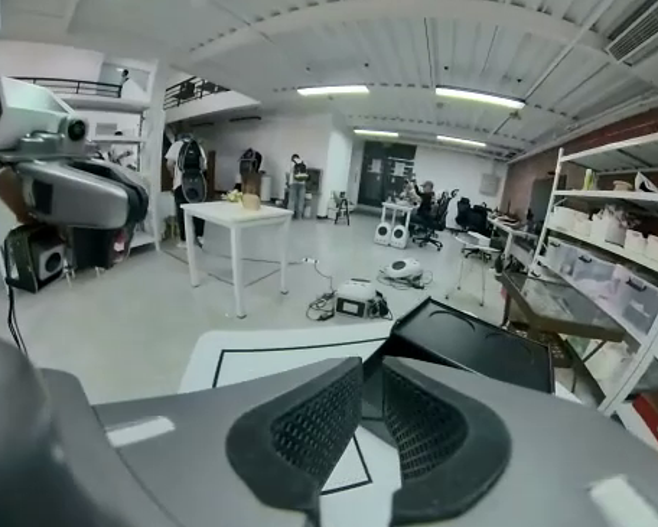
How far apart are the spot at pixel (x=478, y=116) and the spot at pixel (x=373, y=78) in real space, point to point? In m, please. Return JSON. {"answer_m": 2.25}
Compute the depth difference, the spot at pixel (x=478, y=116) minus the spot at pixel (x=380, y=277). In m, please. Return JSON. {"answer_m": 0.51}
Camera distance of the spot at pixel (x=335, y=246)? In m, please. Return JSON. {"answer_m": 3.54}
What's nearer the camera in this picture, the spot at pixel (x=373, y=78) or the spot at pixel (x=494, y=178)? Return JSON. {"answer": "spot at pixel (x=373, y=78)"}
